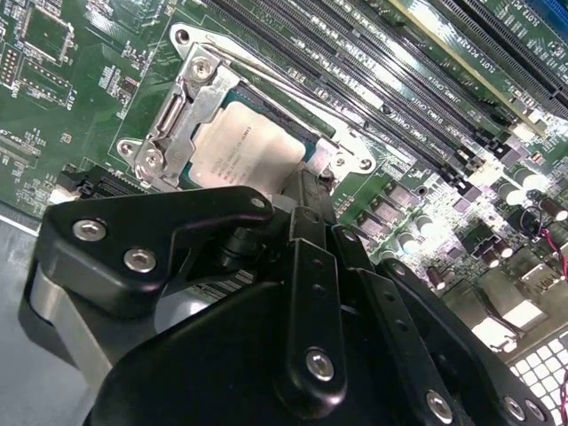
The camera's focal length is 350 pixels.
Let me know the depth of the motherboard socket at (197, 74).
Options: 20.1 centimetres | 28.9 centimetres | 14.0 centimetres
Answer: 14.0 centimetres
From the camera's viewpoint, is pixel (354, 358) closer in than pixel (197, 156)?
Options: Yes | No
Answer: Yes
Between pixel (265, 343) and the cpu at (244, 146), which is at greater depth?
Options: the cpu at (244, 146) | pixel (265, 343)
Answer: the cpu at (244, 146)
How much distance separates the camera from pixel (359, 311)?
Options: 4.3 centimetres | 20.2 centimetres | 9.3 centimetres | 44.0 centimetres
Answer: 9.3 centimetres
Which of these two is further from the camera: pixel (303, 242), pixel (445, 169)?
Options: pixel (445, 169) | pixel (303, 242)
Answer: pixel (445, 169)
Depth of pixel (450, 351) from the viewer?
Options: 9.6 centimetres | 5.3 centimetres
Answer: 9.6 centimetres
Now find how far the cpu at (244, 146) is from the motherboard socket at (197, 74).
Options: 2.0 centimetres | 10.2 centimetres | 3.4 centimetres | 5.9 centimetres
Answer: 3.4 centimetres
